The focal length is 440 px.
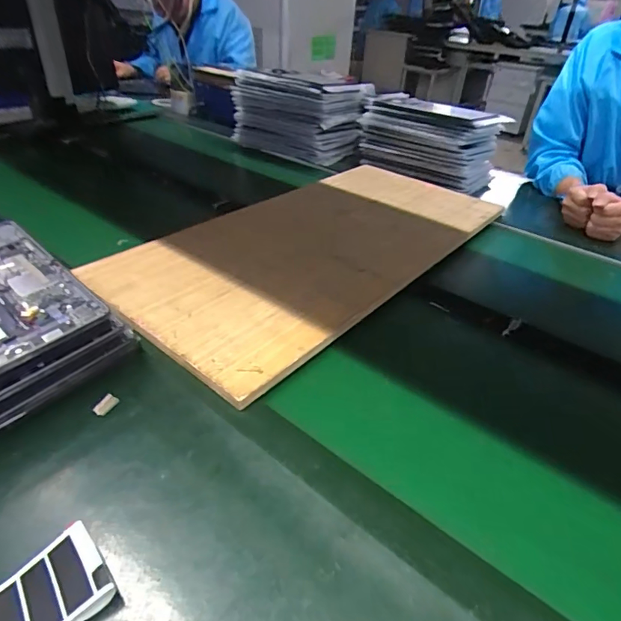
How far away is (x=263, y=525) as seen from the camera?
13.71 inches

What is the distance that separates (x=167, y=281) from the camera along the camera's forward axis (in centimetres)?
59.6

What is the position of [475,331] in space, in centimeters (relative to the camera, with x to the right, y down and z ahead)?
(21.9, 2.8, 58.7)

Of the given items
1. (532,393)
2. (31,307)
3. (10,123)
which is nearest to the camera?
(31,307)

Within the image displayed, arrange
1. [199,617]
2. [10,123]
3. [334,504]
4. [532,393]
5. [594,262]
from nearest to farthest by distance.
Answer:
[199,617] → [334,504] → [532,393] → [594,262] → [10,123]

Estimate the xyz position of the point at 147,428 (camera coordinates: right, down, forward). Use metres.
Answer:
(-0.154, 0.112, 0.418)

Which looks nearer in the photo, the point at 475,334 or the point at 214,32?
the point at 475,334

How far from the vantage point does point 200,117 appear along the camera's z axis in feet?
4.582

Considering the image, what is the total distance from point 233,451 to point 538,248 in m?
0.671

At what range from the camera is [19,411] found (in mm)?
406

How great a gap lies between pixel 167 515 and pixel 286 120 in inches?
37.44

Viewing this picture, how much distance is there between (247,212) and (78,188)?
49.5cm

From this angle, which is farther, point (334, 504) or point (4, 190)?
point (4, 190)

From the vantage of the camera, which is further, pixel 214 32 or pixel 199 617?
pixel 214 32

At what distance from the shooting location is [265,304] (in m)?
0.565

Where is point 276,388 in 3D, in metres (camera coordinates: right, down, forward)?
(-0.036, 0.082, 0.465)

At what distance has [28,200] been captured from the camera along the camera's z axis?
829mm

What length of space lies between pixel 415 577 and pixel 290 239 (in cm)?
52.9

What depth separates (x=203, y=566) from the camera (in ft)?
1.081

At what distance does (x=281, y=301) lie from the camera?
57.4 cm

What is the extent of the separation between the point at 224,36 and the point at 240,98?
1.034 metres

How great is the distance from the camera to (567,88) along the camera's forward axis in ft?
3.220

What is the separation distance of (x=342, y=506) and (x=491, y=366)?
0.315 m
